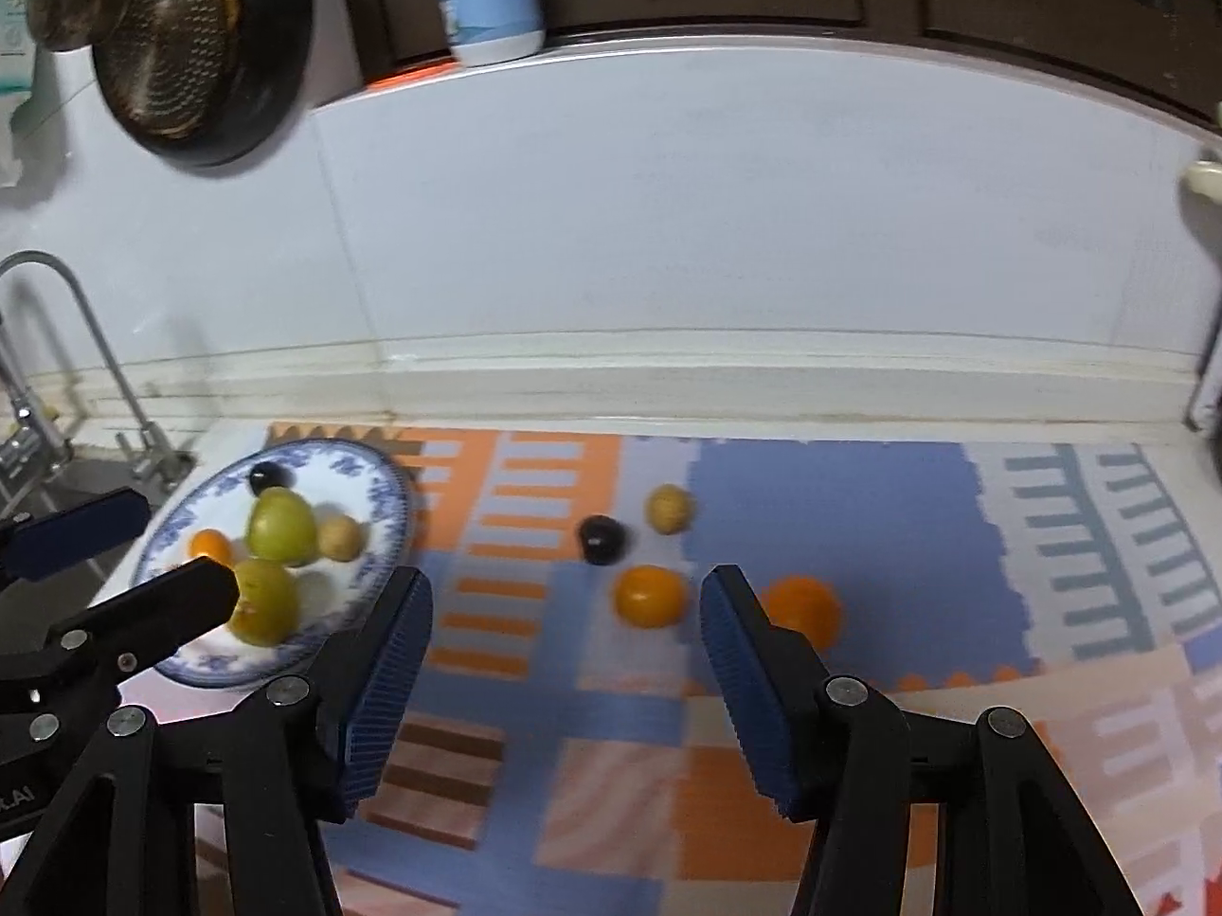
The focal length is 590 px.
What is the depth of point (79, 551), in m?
0.14
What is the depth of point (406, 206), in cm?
36.7
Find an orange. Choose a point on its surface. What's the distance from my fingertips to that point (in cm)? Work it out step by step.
Where the fingertips would meet: at (570, 580), depth ≈ 12.9 cm
Orange: at (649, 595), depth ≈ 26.6 cm
Ahead = object depth - fingertip depth = 26.6 - 12.9 = 13.7 cm
Right of the fingertips ≈ 3.8 cm
Down from the fingertips ≈ 4.7 cm
Straight-line distance = sqrt(ahead^2 + right^2 + down^2) = sqrt(13.7^2 + 3.8^2 + 4.7^2) = 15.0 cm
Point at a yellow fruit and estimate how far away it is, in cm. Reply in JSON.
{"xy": [264, 617], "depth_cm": 26.6}
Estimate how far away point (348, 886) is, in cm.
17.7
